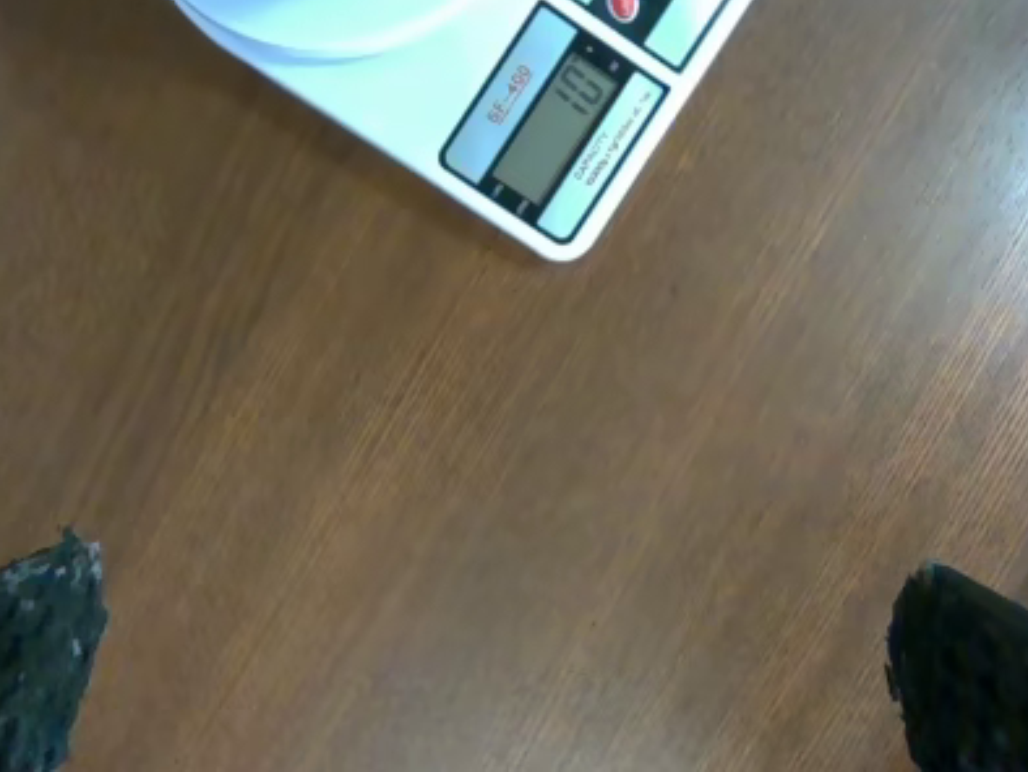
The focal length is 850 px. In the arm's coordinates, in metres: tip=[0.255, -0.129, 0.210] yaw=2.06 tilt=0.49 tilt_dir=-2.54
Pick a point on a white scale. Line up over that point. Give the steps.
White scale: at (504, 50)
Going straight down, the gripper lands at: (542, 412)
Gap right in the picture ≈ -0.014 m
Gap up in the picture ≈ 0.127 m
Picture right, in the arm's axes = (cos(yaw), sin(yaw)) = (cos(2.06), sin(2.06)) = (-0.470, 0.883)
Picture up, in the arm's axes = (-sin(yaw), cos(yaw)) = (-0.883, -0.470)
Move = gap right * picture right + gap up * picture up = -0.014 * (-0.470, 0.883) + 0.127 * (-0.883, -0.470) = (-0.106, -0.072) m
New position = tip + move = (0.255, -0.129) + (-0.106, -0.072) = (0.149, -0.201) m
Distance to move = sqrt((-0.106)^2 + (-0.072)^2) = 0.128 m
Lined up to begin with (within 0.02 m)? 0.128 >= 0.02, so no
